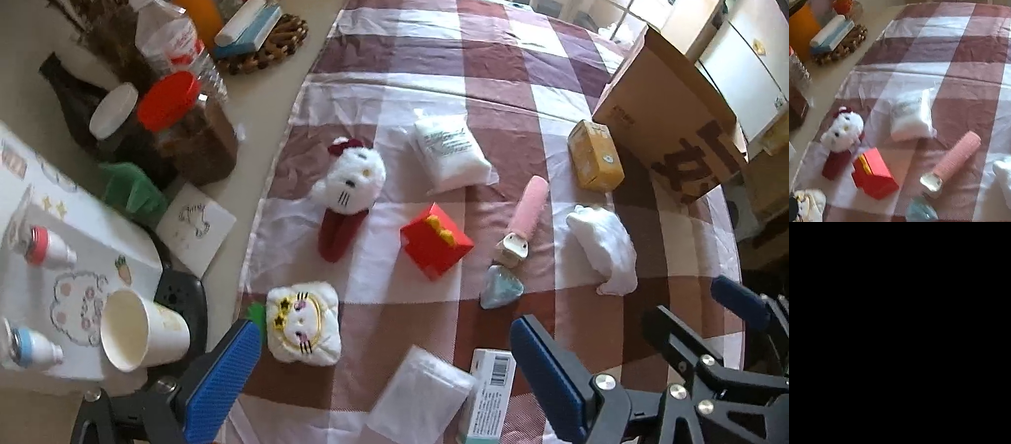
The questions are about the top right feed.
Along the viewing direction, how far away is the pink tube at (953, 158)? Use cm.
Close to 28.2cm.
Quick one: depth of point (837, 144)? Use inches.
Around 13.2in.
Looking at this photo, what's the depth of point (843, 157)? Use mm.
The camera is 343mm from point (843, 157).
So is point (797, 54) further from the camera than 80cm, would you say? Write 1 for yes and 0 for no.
0
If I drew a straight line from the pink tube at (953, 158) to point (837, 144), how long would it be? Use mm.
They're about 178mm apart.
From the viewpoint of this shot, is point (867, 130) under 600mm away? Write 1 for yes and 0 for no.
1
